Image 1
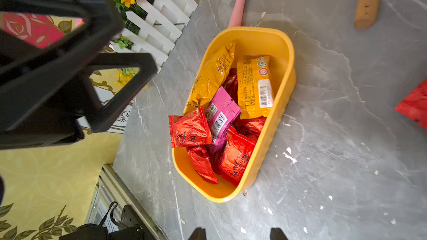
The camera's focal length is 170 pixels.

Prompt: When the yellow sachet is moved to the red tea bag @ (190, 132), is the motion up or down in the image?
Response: down

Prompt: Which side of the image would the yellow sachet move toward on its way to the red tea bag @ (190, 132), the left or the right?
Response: left

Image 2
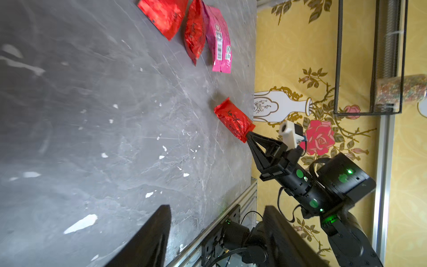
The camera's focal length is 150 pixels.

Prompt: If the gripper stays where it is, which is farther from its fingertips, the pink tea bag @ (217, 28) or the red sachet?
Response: the pink tea bag

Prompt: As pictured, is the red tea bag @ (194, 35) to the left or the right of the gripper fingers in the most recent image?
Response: left

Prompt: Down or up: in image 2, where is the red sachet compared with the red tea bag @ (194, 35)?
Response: down

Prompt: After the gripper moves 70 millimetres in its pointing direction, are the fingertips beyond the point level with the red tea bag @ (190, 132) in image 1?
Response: no

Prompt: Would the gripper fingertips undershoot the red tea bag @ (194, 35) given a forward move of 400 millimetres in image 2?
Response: no

